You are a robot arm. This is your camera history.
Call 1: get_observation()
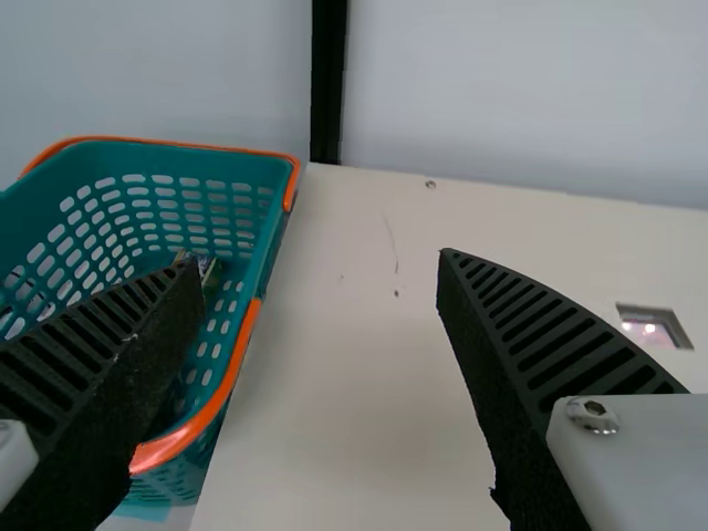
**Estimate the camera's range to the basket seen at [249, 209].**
573 mm.

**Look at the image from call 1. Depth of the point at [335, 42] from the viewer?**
518 mm.

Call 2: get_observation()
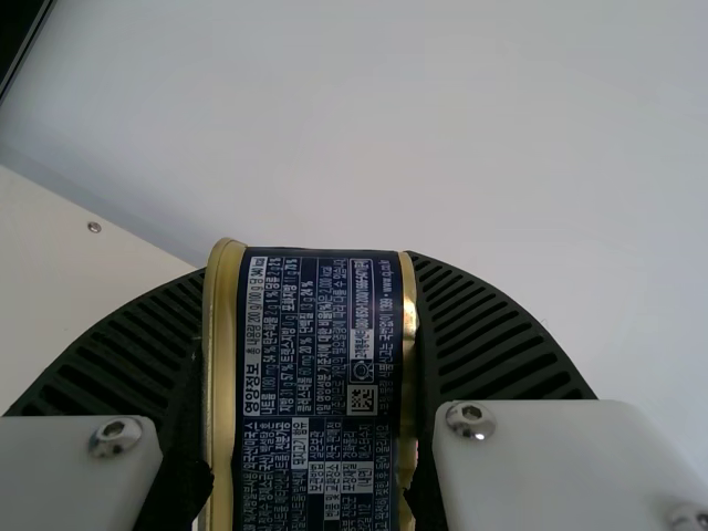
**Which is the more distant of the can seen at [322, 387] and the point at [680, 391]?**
The point at [680, 391].

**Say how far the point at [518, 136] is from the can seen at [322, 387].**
530 mm.

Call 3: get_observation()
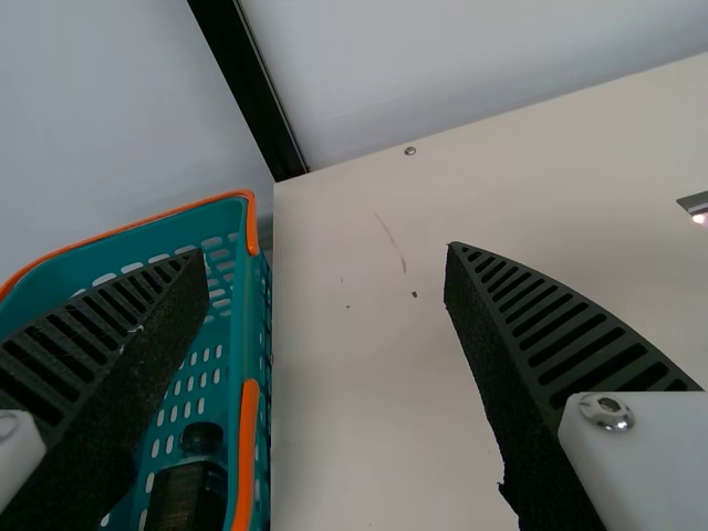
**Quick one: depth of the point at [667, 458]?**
60 mm.

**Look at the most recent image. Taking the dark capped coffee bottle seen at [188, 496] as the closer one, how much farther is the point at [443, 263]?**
100 mm.

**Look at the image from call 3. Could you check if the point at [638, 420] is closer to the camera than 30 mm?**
No.

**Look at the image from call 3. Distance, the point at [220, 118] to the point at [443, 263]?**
342 mm.

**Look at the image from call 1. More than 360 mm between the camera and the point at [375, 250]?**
Yes.

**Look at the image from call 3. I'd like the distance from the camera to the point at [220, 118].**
542 mm.

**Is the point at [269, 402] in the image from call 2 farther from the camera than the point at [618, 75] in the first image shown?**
No.

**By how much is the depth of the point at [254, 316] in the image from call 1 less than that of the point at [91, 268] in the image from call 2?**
121 mm.

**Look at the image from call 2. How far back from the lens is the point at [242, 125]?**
514 mm.

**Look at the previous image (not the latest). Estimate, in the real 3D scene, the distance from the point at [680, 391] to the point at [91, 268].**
1054 mm.

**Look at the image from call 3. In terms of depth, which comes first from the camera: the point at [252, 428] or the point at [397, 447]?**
The point at [252, 428].

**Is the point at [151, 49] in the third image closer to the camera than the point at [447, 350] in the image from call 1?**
No.

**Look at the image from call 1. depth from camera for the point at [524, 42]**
534 mm.

